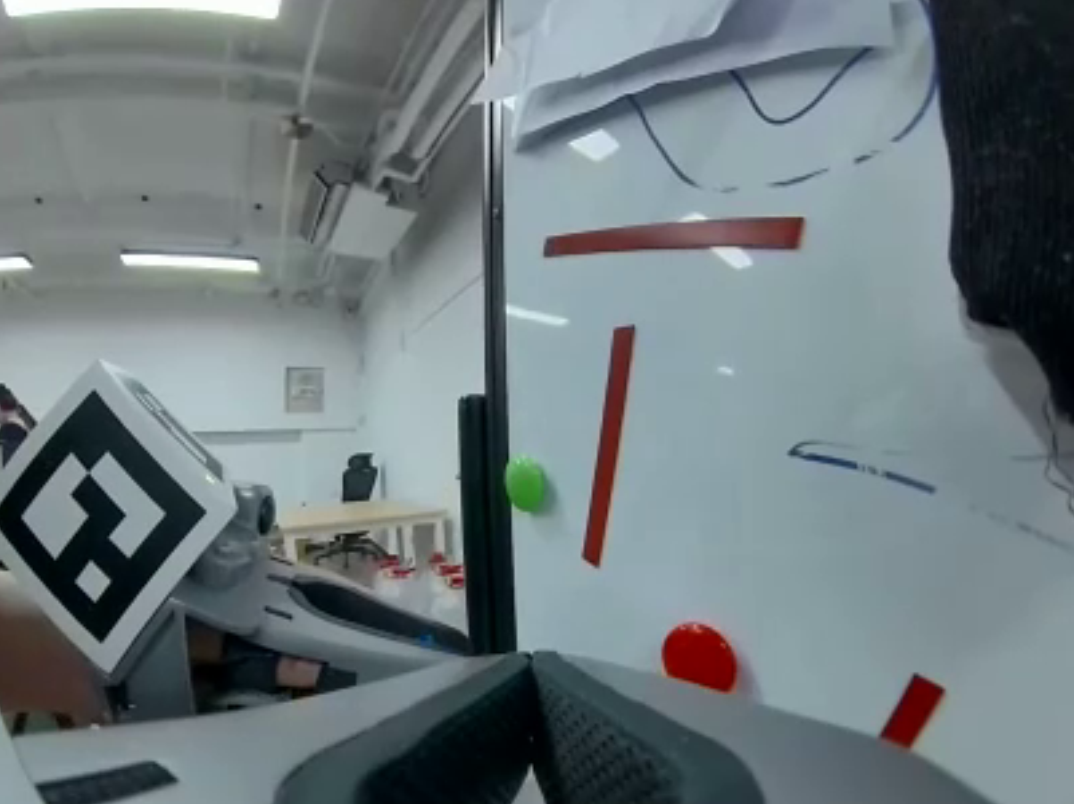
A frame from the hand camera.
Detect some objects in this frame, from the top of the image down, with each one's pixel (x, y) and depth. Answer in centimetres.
1. red magnetic strip: [743, 231]; 11.7 cm
2. red magnetic strip: [622, 347]; 16.2 cm
3. black office chair: [360, 475]; 414.2 cm
4. green round magnet: [526, 483]; 20.5 cm
5. wooden table: [301, 523]; 235.2 cm
6. red round magnet: [695, 652]; 13.0 cm

